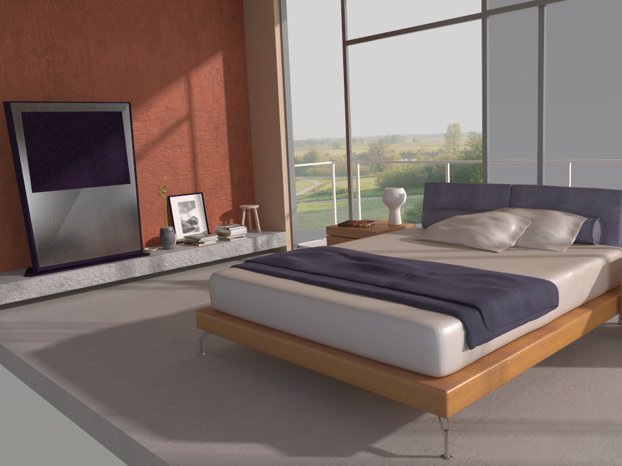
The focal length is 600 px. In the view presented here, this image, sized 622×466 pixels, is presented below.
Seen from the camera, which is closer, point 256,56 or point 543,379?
point 543,379

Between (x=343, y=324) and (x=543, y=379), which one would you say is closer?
(x=343, y=324)

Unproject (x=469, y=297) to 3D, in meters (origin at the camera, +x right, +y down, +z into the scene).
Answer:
(0.77, 0.32, 2.91)

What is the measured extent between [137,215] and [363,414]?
3.85 metres

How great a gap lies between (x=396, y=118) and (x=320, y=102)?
318cm

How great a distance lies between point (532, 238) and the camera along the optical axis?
4.18m

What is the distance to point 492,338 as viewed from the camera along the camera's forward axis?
2.88 m

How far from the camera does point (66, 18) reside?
591 centimetres

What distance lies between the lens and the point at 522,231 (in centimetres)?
425

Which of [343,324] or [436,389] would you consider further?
[343,324]

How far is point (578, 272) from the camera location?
3.53 metres

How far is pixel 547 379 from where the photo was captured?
11.0 feet

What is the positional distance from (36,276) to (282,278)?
2942mm

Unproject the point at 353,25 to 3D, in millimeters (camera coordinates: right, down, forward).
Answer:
(1682, -8178, 23399)

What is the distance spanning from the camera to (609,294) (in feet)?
12.7

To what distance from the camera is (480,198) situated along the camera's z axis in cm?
496

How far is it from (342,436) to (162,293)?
3307 millimetres

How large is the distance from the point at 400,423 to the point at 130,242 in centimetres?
396

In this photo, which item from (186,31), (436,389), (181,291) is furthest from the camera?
(186,31)

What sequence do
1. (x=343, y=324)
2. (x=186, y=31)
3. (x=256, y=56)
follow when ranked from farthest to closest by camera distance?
(x=256, y=56) > (x=186, y=31) > (x=343, y=324)

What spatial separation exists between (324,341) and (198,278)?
3.34m

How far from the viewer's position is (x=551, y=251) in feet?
13.2

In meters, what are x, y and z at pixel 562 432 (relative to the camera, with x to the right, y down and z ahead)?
(1.16, 0.92, 2.77)
